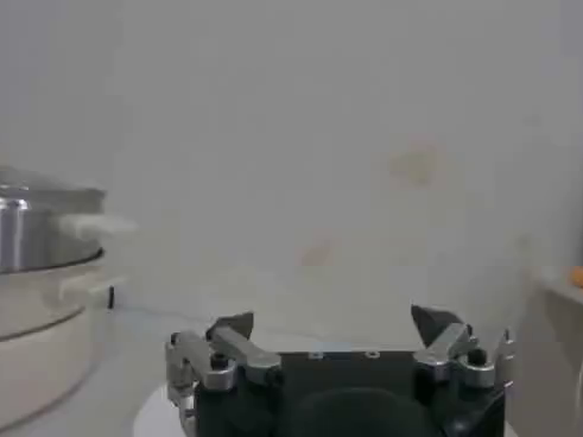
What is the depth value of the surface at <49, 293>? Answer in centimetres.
37.3 centimetres

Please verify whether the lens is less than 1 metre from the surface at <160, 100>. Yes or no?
yes

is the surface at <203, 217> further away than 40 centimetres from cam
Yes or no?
yes

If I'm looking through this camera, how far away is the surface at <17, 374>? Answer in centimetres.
36.0 centimetres

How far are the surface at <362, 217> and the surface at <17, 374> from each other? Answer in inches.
19.8 inches

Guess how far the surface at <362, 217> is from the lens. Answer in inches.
26.3 inches

